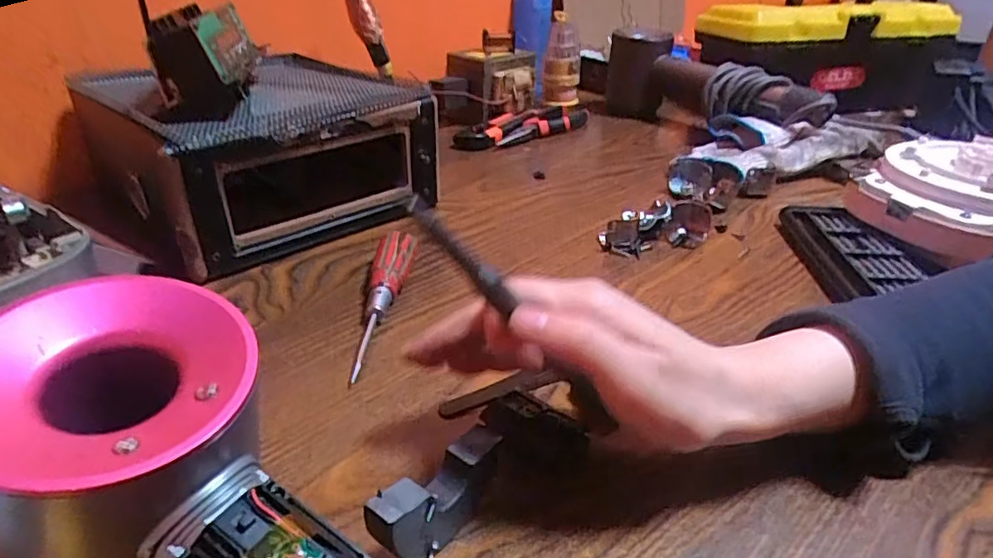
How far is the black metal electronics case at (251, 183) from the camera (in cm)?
47.2
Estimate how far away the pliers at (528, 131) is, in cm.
70.4
